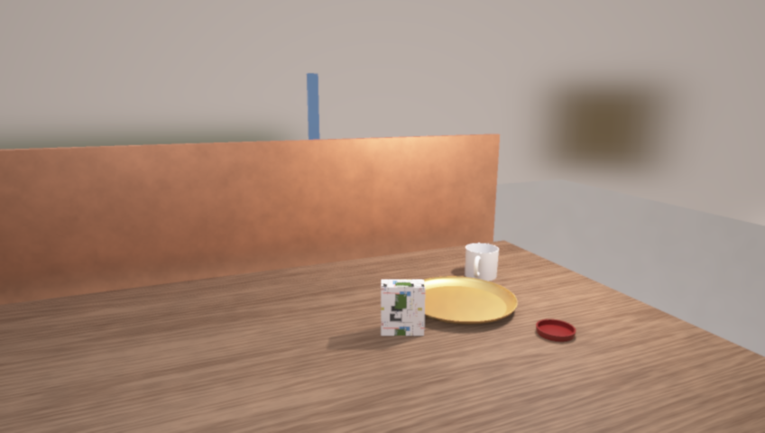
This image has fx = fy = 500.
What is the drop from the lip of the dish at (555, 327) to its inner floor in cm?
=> 1.0
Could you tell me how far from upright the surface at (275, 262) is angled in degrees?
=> 0
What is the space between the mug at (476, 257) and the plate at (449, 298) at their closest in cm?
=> 1.5
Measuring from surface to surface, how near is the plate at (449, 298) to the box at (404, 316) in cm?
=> 1.4
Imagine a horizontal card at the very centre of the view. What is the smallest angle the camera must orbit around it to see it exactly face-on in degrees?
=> 76
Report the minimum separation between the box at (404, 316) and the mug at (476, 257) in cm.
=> 26.6
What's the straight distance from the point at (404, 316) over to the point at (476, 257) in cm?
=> 33.4
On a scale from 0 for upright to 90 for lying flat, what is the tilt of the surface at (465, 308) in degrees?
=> 90
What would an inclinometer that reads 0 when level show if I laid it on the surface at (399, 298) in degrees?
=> 90
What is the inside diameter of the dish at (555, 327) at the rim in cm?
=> 6.7
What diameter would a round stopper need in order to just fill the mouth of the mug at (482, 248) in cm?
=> 7.8
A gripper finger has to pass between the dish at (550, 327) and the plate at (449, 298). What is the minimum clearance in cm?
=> 5.2
